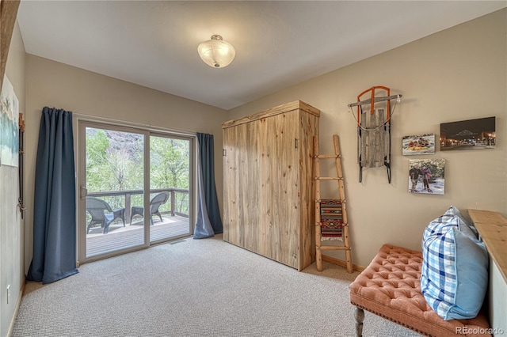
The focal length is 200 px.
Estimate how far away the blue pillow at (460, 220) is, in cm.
156.6
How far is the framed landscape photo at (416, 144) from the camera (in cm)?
211.1
